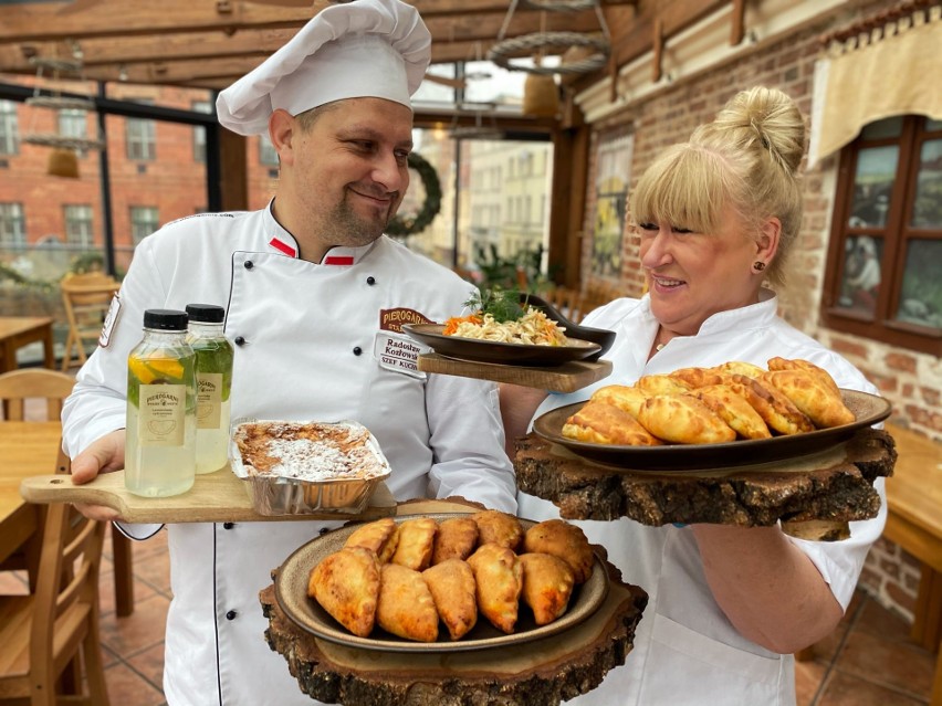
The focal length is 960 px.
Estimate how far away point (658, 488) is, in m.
0.769
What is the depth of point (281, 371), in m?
1.271
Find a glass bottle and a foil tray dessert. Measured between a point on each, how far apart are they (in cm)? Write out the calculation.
Glass bottle: pixel (161, 407), depth ≈ 97.5 cm
Foil tray dessert: pixel (306, 465), depth ≈ 100.2 cm
Difference across the image ≈ 15.5 cm
Depth difference = 100.2 - 97.5 = 2.7 cm
Total distance = sqrt(difference across the image^2 + depth difference^2) = sqrt(15.5^2 + 2.7^2) = 15.7 cm
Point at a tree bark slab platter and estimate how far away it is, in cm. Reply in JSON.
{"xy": [713, 491], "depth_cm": 76.7}
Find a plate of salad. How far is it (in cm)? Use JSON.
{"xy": [506, 333], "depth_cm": 113.1}
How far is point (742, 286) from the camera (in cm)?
119.3
